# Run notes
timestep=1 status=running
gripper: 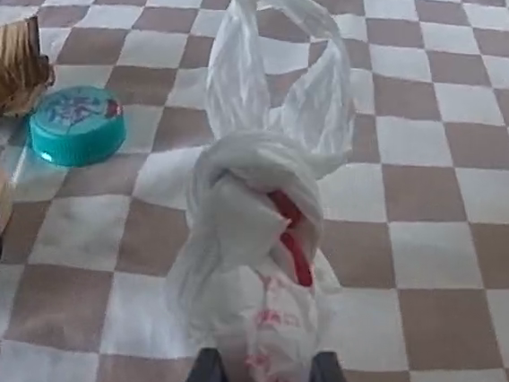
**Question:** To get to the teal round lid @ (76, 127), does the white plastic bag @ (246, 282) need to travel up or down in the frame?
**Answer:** up

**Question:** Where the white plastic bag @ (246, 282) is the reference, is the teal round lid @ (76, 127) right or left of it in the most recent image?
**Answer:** left

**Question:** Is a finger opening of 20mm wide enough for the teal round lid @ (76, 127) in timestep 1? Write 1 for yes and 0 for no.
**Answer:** 0

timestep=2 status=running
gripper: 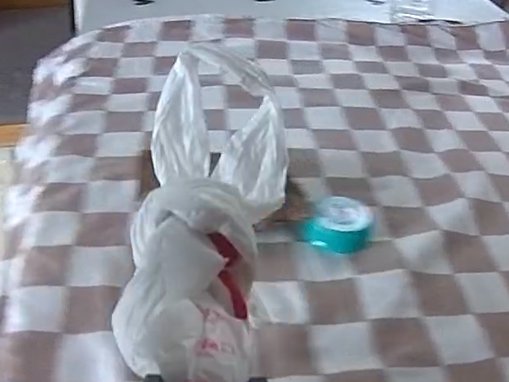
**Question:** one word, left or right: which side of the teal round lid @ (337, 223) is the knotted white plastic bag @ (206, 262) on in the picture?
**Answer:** left

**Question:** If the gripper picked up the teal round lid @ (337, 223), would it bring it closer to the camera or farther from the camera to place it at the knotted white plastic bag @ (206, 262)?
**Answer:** closer

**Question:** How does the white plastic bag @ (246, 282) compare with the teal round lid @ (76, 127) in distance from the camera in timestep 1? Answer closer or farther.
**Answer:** closer

